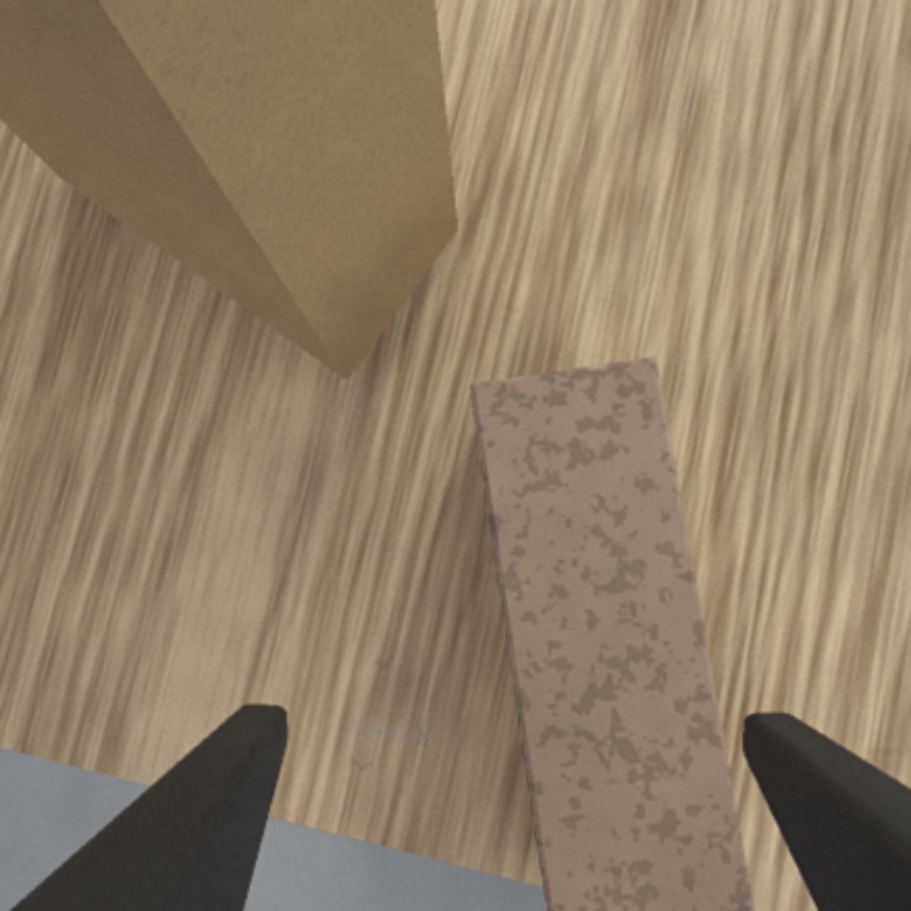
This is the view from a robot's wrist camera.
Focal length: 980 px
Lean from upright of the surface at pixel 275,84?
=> 0 degrees
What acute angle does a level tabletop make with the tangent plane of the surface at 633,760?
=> 0 degrees
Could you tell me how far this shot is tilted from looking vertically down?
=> 9 degrees
